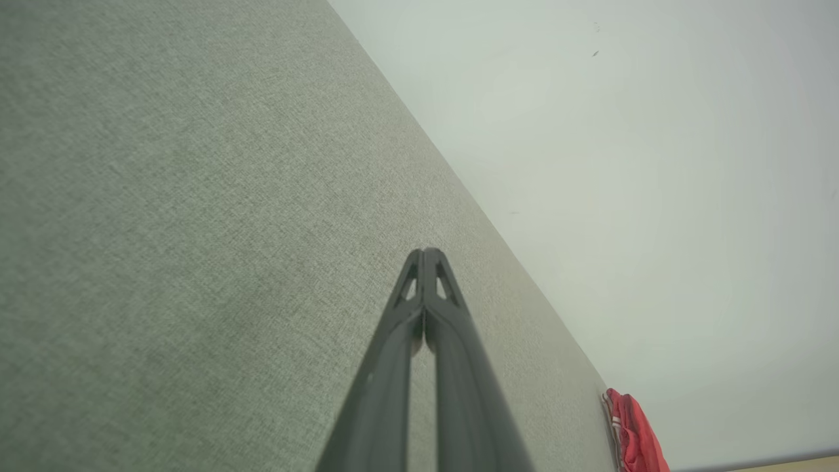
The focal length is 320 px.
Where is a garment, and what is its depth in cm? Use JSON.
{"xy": [632, 430], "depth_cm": 52.0}
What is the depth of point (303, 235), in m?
0.213
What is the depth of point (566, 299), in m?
0.737
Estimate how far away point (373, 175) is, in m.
0.321
